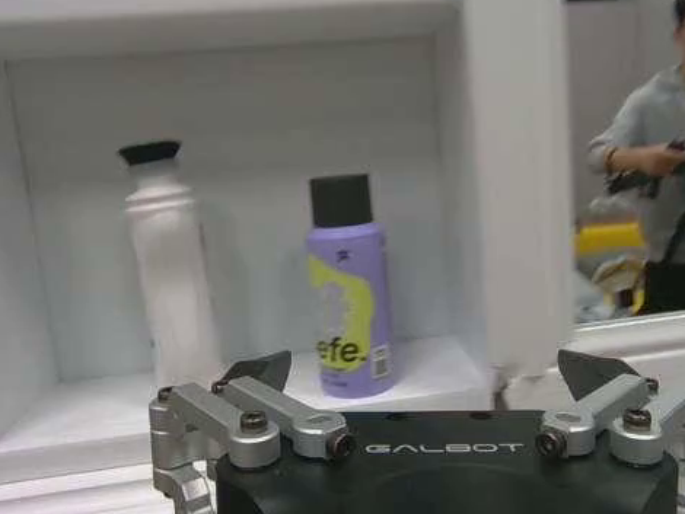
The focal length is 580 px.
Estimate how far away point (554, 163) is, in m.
0.285
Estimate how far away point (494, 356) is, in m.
0.294
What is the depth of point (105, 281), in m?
0.373
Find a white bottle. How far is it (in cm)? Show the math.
Pixel: (168, 259)
Opposite edges: (139, 271), (204, 259)
Size in the image = √((204 − 139)² + (271 − 259)²) = 66 px
Actual size ≈ 3.4 cm
Distance = focal length × actual size / size in the image = 580 × 3.4 / 66 = 29.9 cm
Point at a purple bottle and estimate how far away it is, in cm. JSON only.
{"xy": [349, 286], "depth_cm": 30.7}
